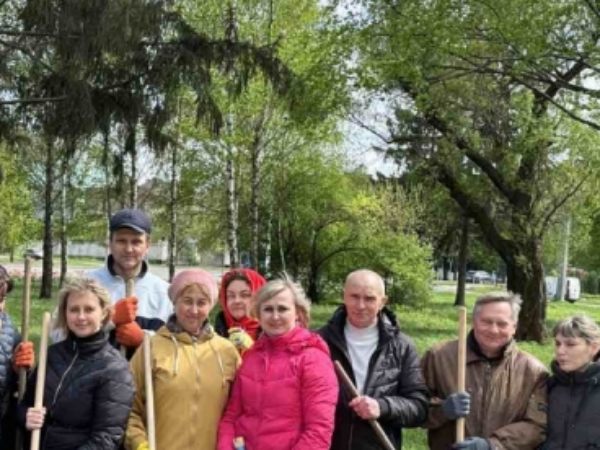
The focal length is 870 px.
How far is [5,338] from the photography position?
4.10 m

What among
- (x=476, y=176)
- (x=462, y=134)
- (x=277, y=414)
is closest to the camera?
(x=277, y=414)

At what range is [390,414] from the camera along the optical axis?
400cm

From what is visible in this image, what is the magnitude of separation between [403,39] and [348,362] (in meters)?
9.05

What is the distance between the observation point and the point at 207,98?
363 inches

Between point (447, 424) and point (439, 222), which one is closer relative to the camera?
point (447, 424)

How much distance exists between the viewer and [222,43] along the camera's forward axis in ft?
30.1

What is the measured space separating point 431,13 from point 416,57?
65 cm

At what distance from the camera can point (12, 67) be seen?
1086 cm

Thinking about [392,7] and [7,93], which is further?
[392,7]

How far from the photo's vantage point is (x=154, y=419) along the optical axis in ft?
12.7

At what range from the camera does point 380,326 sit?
4228mm

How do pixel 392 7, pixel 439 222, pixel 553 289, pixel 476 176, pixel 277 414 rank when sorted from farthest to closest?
pixel 553 289
pixel 439 222
pixel 476 176
pixel 392 7
pixel 277 414

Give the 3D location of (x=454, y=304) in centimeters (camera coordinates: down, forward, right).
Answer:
(346, 3873, 660)

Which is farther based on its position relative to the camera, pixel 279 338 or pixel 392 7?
pixel 392 7

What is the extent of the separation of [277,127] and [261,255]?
740cm

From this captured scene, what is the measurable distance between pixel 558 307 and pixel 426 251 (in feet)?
46.7

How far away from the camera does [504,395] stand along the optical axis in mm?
4165

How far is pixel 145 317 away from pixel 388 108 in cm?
1741

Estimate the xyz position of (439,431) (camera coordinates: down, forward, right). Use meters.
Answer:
(0.99, 4.26, 0.66)

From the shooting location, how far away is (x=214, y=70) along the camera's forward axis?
9268 millimetres

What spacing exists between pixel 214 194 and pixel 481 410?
25319mm

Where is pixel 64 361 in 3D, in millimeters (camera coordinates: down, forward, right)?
(601, 3726, -1038)
